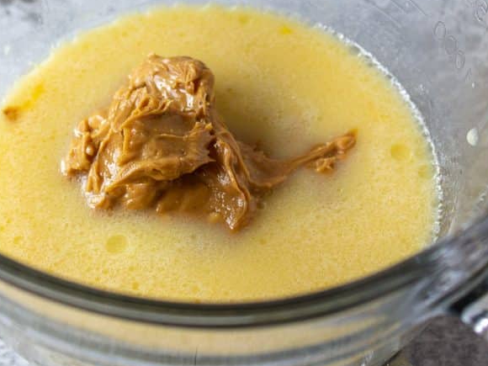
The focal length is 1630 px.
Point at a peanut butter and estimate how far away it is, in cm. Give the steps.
Pixel: (179, 150)
Edges: (76, 135), (329, 171)
Size in the image = √((329 − 76)² + (171 − 135)²) = 256 px
Real size ≈ 7.1 cm
Distance from the camera = focal length × real size ÷ size in the image = 1630 × 7.1 ÷ 256 = 45.2 cm
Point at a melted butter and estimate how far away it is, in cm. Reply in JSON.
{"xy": [262, 112], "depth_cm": 49.0}
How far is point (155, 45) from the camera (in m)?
0.510
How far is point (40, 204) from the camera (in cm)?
46.4
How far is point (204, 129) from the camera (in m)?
0.453
